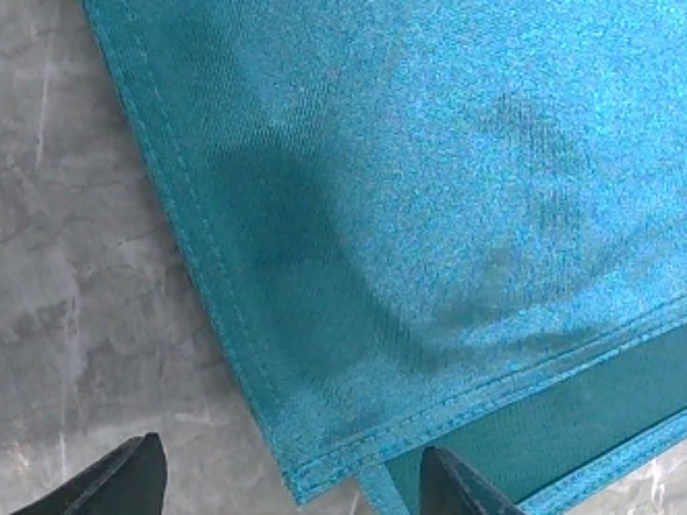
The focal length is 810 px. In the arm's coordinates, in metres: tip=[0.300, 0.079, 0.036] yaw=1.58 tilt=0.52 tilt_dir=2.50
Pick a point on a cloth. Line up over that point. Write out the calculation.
Cloth: pixel (539, 156)
Going straight down, the gripper lands at: (258, 404)
Offset right in the picture ≈ 0.062 m
Offset up in the picture ≈ 0.046 m
Picture right, in the arm's axes = (cos(yaw), sin(yaw)) = (cos(1.58), sin(1.58)) = (-0.009, 1.000)
Picture up, in the arm's axes = (-sin(yaw), cos(yaw)) = (-1.000, -0.009)
Move = offset right * picture right + offset up * picture up = 0.062 * (-0.009, 1.000) + 0.046 * (-1.000, -0.009) = (-0.047, 0.062) m
Goal = tip + move = (0.300, 0.079) + (-0.047, 0.062) = (0.253, 0.141) m
Length of the move = sqrt((-0.047)^2 + 0.062^2) = 0.078 m
Lined up to begin with (within 0.02 m)? 0.078 >= 0.02, so no
